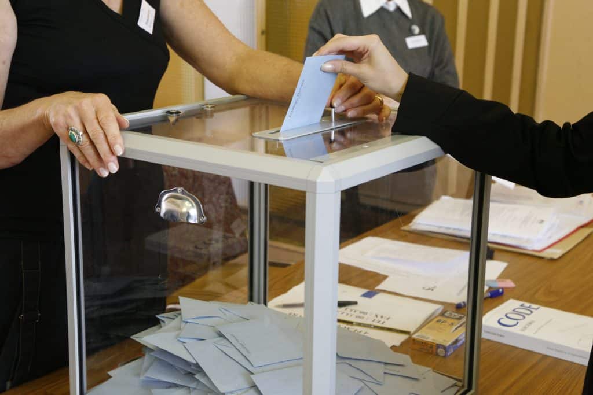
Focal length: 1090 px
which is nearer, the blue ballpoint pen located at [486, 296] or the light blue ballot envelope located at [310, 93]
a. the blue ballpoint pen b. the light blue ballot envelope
b.
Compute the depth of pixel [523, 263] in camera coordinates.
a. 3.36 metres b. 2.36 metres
b.
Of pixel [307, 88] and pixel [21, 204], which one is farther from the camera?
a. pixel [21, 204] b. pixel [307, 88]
a.
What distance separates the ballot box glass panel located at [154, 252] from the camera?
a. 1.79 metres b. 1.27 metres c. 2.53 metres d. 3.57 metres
a.
